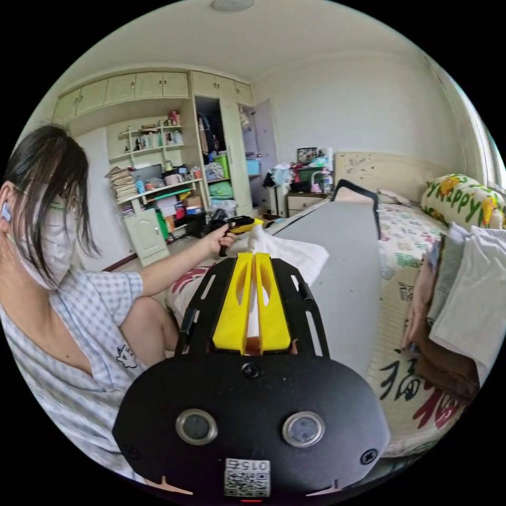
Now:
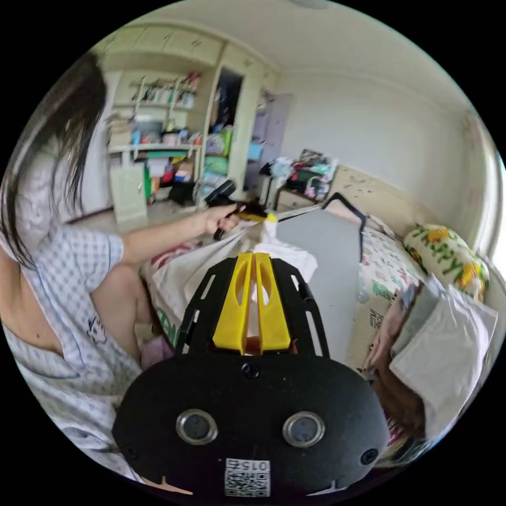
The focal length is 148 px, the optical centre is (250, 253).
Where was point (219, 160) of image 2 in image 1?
[222, 186]
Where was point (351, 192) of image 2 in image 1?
[355, 174]
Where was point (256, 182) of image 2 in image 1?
[264, 196]
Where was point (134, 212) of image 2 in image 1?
[157, 254]
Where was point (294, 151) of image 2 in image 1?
[290, 154]
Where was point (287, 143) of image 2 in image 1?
[280, 149]
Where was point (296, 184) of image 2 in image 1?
[300, 185]
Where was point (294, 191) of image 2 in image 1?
[300, 193]
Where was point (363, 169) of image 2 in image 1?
[359, 148]
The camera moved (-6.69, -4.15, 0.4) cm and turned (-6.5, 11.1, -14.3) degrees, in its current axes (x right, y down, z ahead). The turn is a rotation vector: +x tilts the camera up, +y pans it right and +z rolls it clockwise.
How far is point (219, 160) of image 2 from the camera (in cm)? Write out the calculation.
In image 1: (222, 186)
Lens distortion: too large to triangulate
Estimated depth: about 209.6 cm
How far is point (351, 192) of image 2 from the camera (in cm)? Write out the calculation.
In image 1: (355, 174)
Lens distortion: too large to triangulate
Estimated depth: about 184.6 cm
